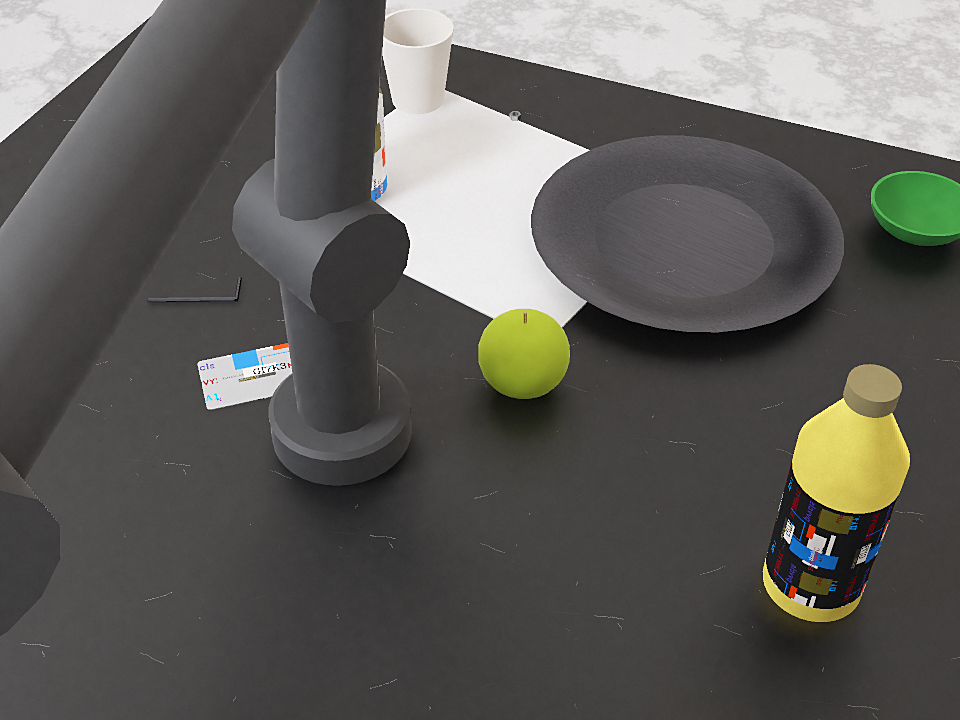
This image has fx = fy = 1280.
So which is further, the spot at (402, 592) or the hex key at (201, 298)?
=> the hex key at (201, 298)
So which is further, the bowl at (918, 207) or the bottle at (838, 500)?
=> the bowl
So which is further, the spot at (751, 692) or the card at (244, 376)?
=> the card at (244, 376)
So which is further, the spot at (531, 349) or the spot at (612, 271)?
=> the spot at (612, 271)
